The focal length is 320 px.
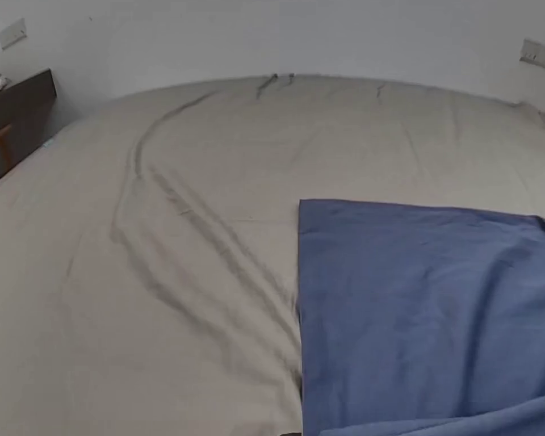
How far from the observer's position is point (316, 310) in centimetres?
26.8

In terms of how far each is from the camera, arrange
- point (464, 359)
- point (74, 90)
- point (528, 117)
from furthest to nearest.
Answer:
point (74, 90)
point (528, 117)
point (464, 359)

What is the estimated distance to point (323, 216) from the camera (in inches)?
15.19

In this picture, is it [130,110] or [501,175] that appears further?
[130,110]

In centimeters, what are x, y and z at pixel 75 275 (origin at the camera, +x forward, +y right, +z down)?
(34.6, -24.1, 5.5)

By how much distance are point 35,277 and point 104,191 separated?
20.0 centimetres

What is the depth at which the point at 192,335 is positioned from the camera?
10.28 inches

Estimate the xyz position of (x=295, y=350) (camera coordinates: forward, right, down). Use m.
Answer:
(0.240, 0.017, 0.104)

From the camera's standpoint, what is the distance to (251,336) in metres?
0.255

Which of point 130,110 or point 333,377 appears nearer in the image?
point 333,377

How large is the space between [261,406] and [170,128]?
0.681 m

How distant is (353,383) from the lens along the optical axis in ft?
0.679

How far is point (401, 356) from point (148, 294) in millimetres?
245

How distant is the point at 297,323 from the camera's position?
262mm

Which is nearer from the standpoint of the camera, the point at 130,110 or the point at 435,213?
the point at 435,213

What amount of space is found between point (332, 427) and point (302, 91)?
0.929 metres

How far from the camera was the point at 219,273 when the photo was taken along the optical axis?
0.322 m

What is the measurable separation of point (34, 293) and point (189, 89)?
929mm

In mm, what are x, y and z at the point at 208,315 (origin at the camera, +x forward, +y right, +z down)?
(278, -59, 85)

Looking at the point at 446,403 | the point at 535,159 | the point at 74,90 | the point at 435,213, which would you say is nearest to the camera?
the point at 446,403

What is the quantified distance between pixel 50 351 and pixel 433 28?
4.437 feet

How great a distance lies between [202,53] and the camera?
1136mm

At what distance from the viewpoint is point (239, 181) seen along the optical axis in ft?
1.576
